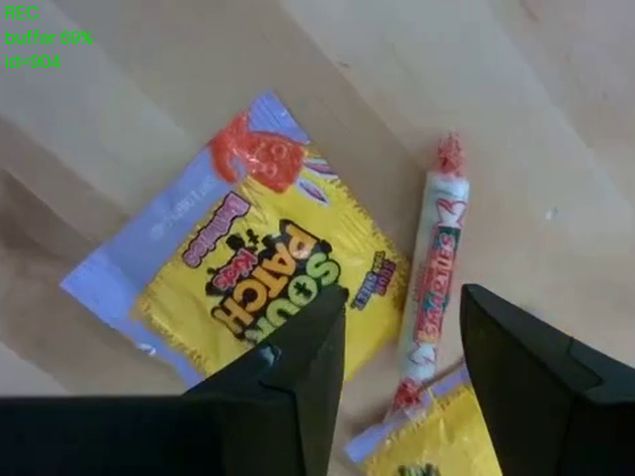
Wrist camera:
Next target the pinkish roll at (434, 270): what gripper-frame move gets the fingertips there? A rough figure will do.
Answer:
1 centimeter to the right; 0 centimeters up; 2 centimeters forward.
